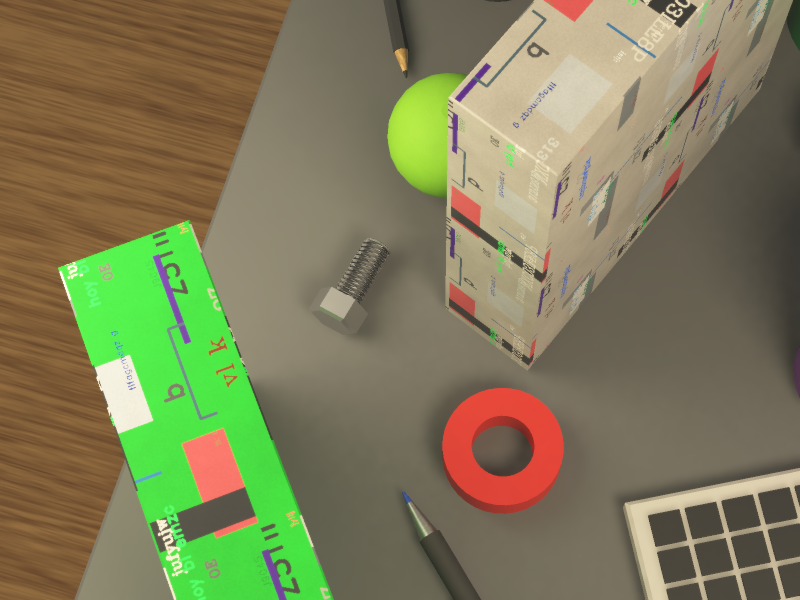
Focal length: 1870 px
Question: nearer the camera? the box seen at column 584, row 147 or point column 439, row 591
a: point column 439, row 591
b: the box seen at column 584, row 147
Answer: b

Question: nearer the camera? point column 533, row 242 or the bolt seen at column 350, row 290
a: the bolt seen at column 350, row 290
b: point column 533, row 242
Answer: b

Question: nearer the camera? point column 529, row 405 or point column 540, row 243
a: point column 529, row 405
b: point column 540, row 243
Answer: b

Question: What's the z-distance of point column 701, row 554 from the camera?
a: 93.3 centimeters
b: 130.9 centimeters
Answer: a

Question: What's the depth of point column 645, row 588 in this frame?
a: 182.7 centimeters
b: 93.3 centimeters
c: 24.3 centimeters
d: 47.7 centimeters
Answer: b

